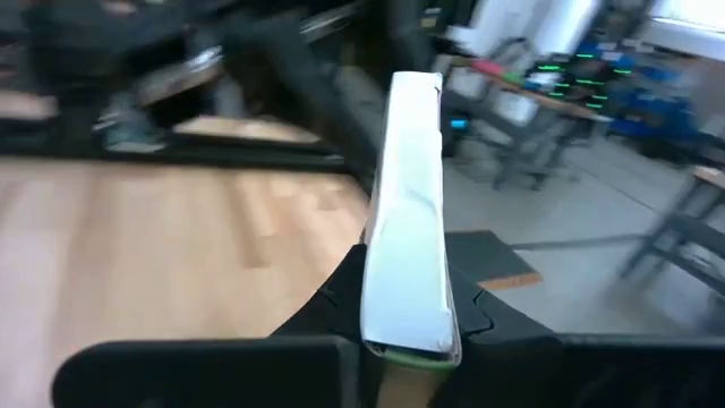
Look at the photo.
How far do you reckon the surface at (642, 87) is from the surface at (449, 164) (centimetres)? Estimated: 368.7cm.
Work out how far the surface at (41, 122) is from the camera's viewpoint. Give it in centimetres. Roughly 43.9cm from the viewpoint.
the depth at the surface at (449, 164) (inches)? Somewhere near 130.0in.
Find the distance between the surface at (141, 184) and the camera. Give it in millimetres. It's 430mm away.
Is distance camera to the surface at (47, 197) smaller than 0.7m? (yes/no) yes
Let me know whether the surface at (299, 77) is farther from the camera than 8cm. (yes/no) yes
